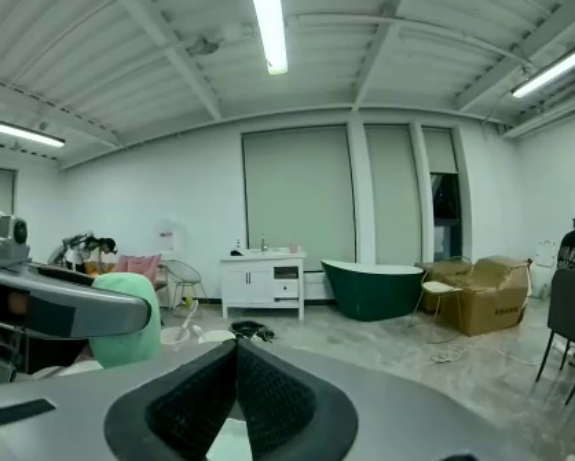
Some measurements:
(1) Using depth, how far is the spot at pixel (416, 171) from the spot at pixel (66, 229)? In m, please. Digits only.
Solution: 6.55
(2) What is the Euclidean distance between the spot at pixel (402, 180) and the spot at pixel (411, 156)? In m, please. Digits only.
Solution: 0.45
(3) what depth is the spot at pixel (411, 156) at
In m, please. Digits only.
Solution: 3.04
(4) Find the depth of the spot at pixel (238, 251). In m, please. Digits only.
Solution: 2.79
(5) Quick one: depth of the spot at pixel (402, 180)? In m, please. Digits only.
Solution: 3.04
